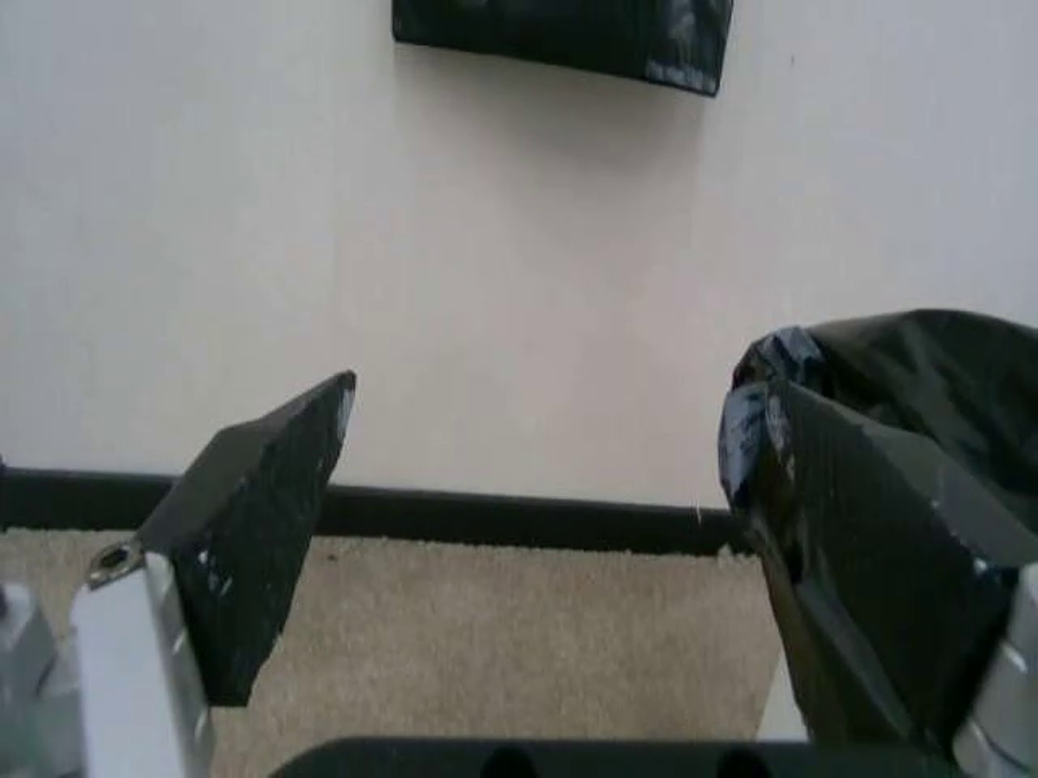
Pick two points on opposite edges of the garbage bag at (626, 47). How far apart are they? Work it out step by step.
True span ≈ 24.5 cm
Edges: (448, 47), (724, 47)
Span in pixels = 724 − 448 = 276 px
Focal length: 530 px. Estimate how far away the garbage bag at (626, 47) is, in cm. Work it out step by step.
Distance = focal length × true span / span in pixels = 530 × 24.5 / 276 = 47.0 cm
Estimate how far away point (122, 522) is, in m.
0.571
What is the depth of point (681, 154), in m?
0.532
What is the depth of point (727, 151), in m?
0.535
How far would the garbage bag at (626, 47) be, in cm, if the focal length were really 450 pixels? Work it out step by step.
Distance = focal length × true span / span in pixels = 450 × 24.5 / 276 = 39.9 cm
